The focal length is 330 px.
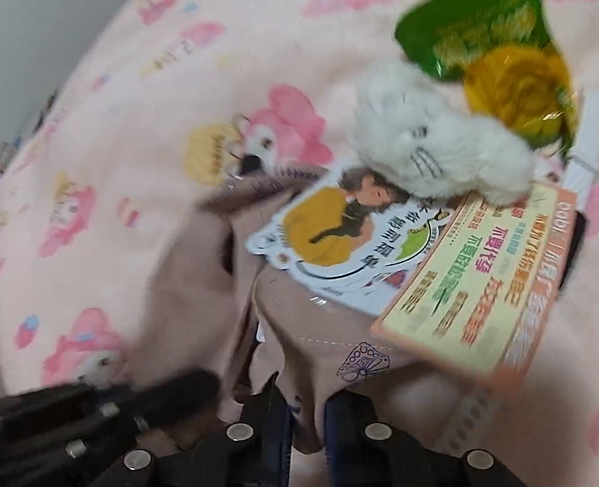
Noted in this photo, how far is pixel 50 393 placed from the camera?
0.116m

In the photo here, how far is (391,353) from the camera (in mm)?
109

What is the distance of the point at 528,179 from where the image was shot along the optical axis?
120 mm

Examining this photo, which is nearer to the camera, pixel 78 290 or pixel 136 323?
pixel 136 323

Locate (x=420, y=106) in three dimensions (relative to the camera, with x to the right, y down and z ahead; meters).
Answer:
(0.055, -0.064, 0.139)

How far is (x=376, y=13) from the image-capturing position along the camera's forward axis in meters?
0.190

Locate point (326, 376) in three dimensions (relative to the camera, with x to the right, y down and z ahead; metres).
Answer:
(0.009, 0.044, 0.104)

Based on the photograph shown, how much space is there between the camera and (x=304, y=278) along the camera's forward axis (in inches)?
5.31

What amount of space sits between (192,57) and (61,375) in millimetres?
275

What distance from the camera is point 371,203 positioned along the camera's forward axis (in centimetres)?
14.9

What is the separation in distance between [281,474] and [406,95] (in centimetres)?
15.8

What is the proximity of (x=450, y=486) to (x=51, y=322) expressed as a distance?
274 millimetres

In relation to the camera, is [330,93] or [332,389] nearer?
[332,389]

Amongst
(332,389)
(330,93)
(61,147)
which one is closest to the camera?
(332,389)

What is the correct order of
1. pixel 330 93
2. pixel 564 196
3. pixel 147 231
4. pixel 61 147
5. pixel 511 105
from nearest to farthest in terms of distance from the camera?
pixel 564 196 < pixel 511 105 < pixel 330 93 < pixel 147 231 < pixel 61 147

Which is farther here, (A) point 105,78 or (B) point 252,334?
(A) point 105,78

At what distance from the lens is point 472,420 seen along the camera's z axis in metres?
0.106

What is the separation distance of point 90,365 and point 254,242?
0.143 metres

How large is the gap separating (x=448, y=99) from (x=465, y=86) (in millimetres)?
15

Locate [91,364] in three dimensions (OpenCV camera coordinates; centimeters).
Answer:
(-13.7, 7.5, 17.8)

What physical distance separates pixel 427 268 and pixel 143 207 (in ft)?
0.641

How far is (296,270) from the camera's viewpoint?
0.138 metres

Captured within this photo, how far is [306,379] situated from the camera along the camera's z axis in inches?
4.12
